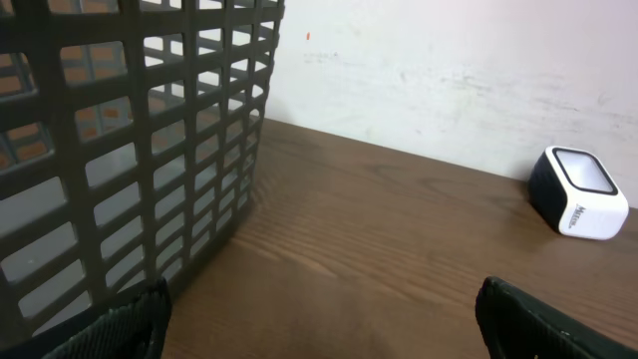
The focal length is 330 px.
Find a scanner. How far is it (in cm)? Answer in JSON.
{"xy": [577, 194], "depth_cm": 42.7}
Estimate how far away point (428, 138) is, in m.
0.593
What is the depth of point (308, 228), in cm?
38.3
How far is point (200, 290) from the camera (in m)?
0.289
